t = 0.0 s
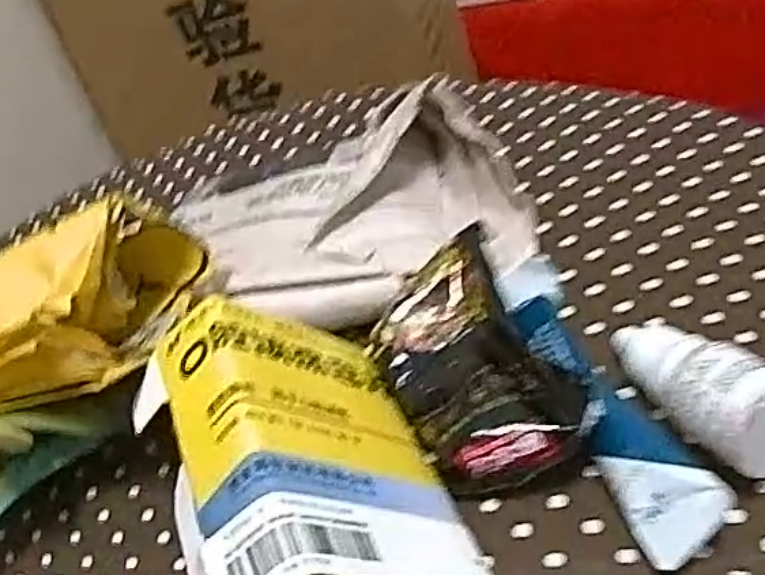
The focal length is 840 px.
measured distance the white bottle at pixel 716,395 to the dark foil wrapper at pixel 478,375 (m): 0.064
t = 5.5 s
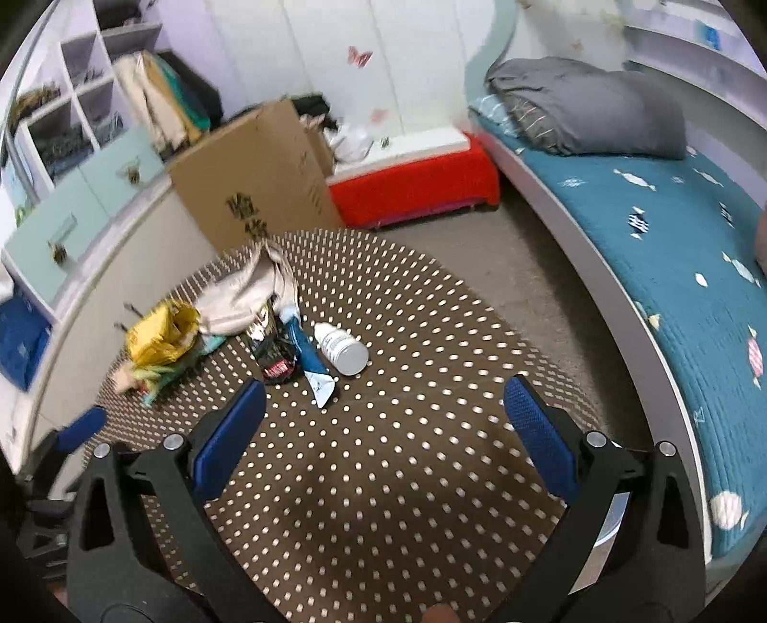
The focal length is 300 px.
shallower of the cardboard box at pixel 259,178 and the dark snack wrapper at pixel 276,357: dark snack wrapper
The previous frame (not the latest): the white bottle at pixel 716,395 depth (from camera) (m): 0.186
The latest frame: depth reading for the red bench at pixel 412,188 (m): 1.304
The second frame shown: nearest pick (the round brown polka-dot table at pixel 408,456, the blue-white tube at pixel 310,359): round brown polka-dot table
